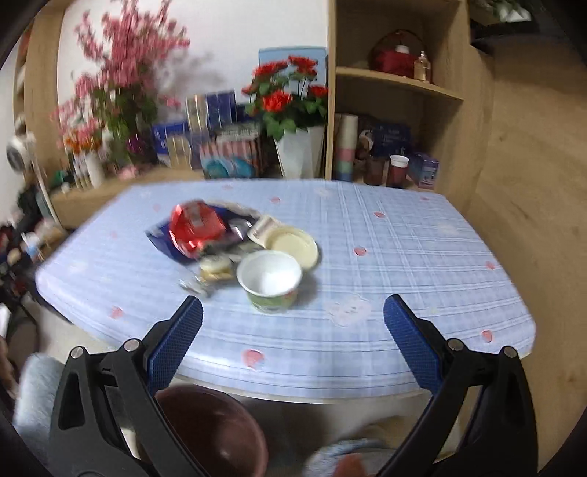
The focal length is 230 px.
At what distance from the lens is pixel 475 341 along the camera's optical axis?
0.24 metres

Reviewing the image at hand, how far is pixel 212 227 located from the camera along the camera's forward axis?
0.38 metres

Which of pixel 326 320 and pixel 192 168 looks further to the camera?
pixel 192 168

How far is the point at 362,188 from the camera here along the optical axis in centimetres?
65.9

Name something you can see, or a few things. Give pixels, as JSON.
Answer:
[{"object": "brown bin", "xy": [213, 433]}]

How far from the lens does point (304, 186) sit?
2.166ft

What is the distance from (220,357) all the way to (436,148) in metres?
0.91

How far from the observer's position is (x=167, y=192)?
2.170 feet

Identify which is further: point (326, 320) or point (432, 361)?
point (326, 320)

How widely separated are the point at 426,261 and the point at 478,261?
152mm

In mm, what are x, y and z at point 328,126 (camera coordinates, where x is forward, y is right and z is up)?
(586, 99, 308)

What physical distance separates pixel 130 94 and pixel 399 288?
129.2 cm

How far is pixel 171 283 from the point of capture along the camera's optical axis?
350mm

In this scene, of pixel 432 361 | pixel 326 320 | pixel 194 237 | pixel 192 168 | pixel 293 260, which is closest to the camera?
pixel 432 361

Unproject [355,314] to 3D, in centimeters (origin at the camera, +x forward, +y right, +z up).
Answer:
(30.7, 9.0, -11.5)

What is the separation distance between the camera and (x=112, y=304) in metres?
0.30

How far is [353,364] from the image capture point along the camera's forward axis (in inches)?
9.59

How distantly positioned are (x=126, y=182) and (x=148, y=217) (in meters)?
0.60
